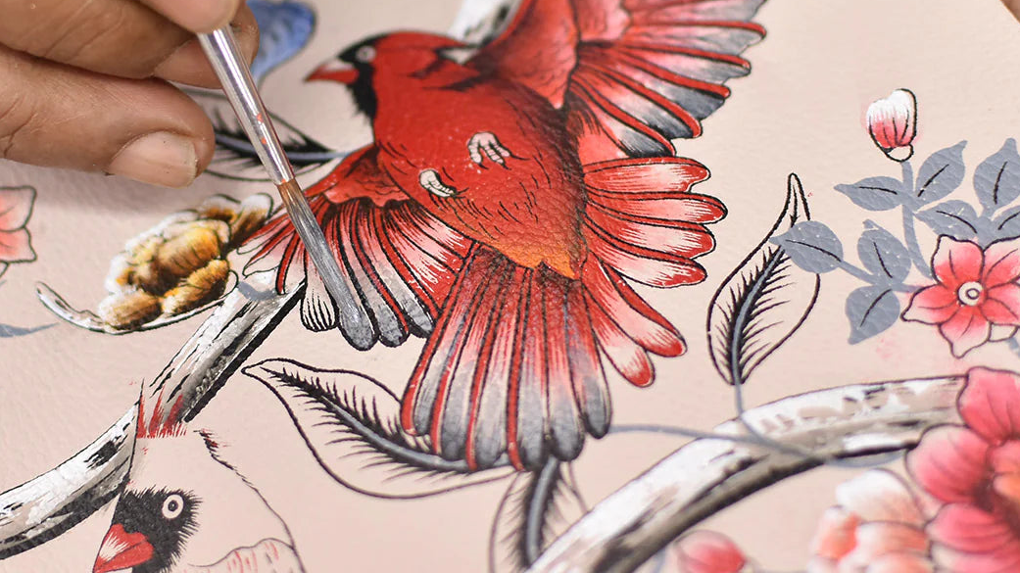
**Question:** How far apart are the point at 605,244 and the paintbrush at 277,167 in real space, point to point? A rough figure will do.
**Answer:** 2 in

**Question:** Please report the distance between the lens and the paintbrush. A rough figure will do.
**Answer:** 7 in

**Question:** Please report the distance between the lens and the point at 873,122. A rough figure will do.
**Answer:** 7 in

